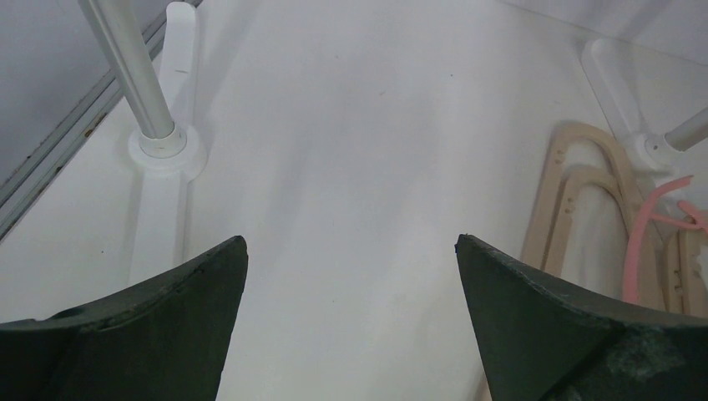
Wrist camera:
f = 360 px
In the left-right direction, the post at pixel (x=134, y=75) is displaced from the claw by 14cm to the left.
The gripper's remaining advance to be level with the post at pixel (x=134, y=75) is 13cm.
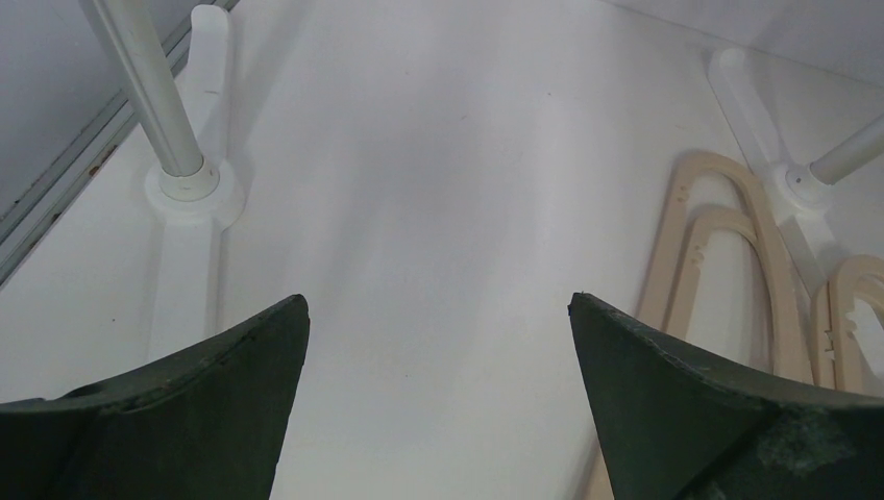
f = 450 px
In the left-right direction, the white post at pixel (x=193, y=188) is displaced from the claw by 16cm to the left.
The gripper's remaining advance to be level with the white post at pixel (x=193, y=188) is 14cm.
